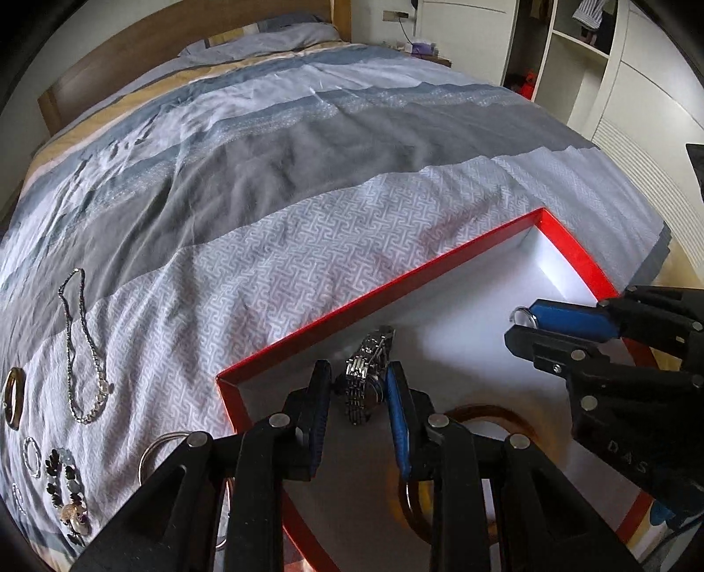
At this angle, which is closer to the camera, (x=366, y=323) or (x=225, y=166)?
(x=366, y=323)

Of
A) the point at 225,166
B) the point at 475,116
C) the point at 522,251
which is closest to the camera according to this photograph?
the point at 522,251

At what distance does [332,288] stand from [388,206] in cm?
7.3

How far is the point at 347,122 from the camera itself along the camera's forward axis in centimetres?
25.8

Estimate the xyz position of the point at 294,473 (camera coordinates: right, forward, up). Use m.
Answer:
(-0.017, 0.061, -0.047)

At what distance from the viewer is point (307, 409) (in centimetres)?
8.2

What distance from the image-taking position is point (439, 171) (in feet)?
0.662

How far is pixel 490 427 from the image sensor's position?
113 mm

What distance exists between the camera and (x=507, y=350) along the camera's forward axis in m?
0.133

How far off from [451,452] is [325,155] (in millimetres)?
237

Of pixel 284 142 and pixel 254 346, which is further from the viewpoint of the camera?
pixel 284 142

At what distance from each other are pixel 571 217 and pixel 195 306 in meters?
0.313

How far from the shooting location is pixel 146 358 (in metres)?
0.127

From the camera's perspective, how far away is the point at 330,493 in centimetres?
9.9

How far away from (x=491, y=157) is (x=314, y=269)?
218 mm

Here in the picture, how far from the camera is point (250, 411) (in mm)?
104

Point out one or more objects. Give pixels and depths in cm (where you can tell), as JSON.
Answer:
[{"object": "metal watch", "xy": [367, 378], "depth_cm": 11.7}, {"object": "bedspread", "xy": [307, 246], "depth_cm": 16.5}, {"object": "gold bangle", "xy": [12, 396]}, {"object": "long silver necklace", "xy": [83, 352]}, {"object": "red box", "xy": [396, 288], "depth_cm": 11.4}]

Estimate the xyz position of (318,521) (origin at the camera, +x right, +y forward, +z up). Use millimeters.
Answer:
(-18, 92, -101)
